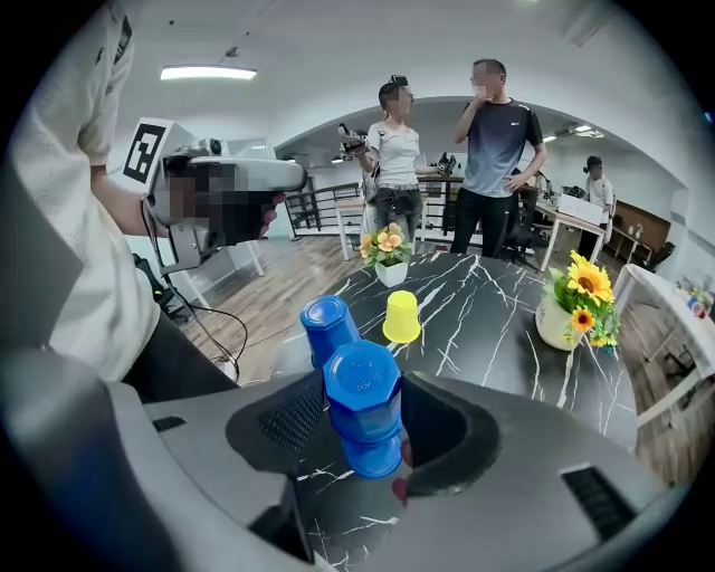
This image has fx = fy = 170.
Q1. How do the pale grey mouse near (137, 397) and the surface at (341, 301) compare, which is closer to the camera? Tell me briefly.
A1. I can't tell, because I don't see any pale grey mouse.

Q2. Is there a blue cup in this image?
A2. Yes

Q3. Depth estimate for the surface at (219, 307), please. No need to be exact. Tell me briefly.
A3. The depth of the surface at (219, 307) is 6 ft.

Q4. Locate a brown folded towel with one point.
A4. I can't spot any brown folded towel.

